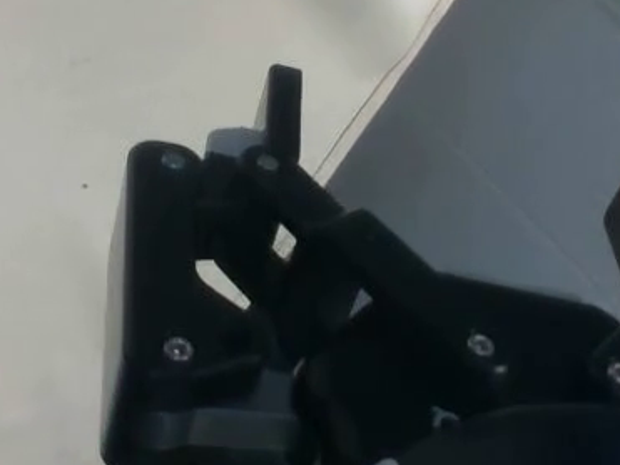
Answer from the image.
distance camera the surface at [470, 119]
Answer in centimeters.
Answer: 145.6 centimeters
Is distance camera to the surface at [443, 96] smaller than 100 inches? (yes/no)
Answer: Yes
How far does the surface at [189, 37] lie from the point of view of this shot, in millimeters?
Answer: 606 millimeters
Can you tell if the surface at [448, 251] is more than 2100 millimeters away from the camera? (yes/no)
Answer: No
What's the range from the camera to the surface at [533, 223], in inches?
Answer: 54.7 inches
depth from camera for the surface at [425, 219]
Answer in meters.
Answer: 1.497 meters
